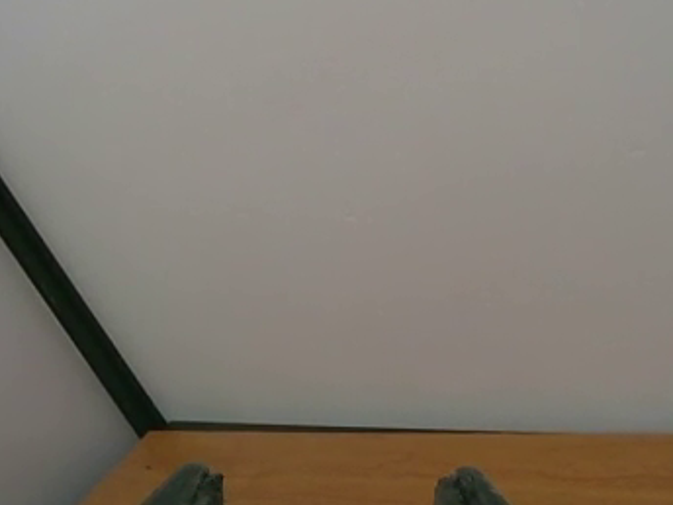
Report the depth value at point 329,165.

545 millimetres

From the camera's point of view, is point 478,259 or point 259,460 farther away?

point 259,460

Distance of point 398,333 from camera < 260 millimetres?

no

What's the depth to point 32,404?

853 millimetres

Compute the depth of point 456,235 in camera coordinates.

517 millimetres

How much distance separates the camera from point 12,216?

839 millimetres

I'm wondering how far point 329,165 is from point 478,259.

123 millimetres

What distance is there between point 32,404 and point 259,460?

302 millimetres

